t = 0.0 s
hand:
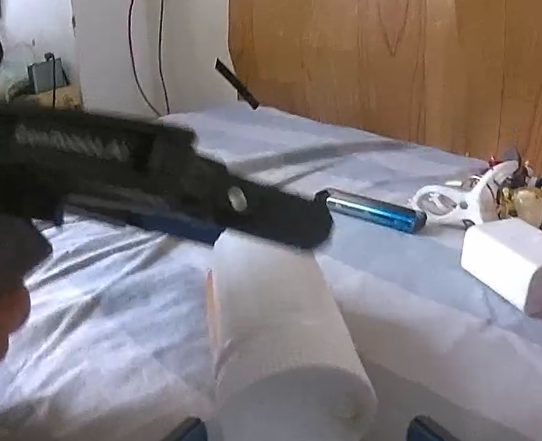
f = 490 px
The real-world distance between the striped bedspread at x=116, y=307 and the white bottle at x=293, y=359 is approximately 5.9 inches.
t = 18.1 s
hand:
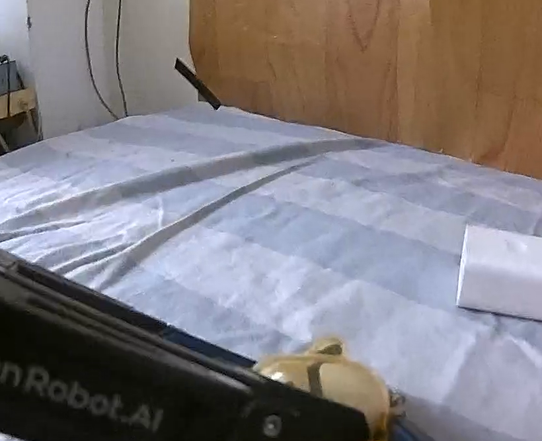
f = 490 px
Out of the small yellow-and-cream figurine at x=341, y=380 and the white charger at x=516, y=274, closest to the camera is the small yellow-and-cream figurine.
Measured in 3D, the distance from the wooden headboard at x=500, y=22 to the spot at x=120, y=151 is 15.8 inches.
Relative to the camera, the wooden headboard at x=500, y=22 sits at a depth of 15.7 inches.
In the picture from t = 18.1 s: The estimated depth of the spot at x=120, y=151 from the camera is 20.1 inches.
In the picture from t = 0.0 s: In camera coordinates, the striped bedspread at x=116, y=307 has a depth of 9.3 inches.
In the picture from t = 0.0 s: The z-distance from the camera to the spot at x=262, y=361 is 4.5 inches.
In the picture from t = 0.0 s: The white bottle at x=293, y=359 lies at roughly 4.4 inches from the camera.
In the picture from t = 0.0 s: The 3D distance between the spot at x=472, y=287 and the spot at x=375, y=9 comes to 15.2 inches.
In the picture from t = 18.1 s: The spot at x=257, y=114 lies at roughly 25.1 inches from the camera.
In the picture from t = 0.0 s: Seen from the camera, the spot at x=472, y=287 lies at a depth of 9.3 inches.
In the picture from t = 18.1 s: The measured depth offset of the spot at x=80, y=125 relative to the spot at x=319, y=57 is 9.4 inches.
